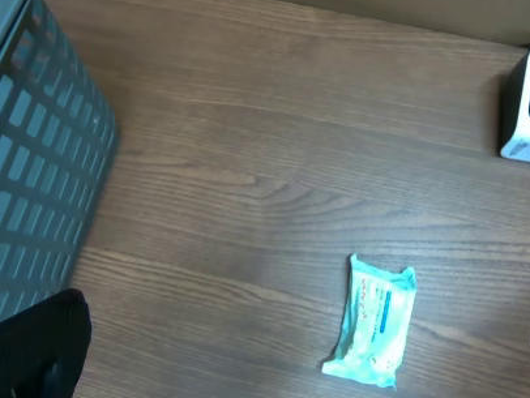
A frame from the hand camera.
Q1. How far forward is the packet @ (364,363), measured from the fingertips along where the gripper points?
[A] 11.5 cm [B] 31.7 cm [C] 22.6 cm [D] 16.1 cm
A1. [C] 22.6 cm

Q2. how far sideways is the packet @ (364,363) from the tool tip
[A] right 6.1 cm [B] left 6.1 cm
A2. [A] right 6.1 cm

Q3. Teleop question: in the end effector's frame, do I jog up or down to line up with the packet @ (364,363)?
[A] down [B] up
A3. [A] down

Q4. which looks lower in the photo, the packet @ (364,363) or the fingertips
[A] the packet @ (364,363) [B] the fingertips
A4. [A] the packet @ (364,363)

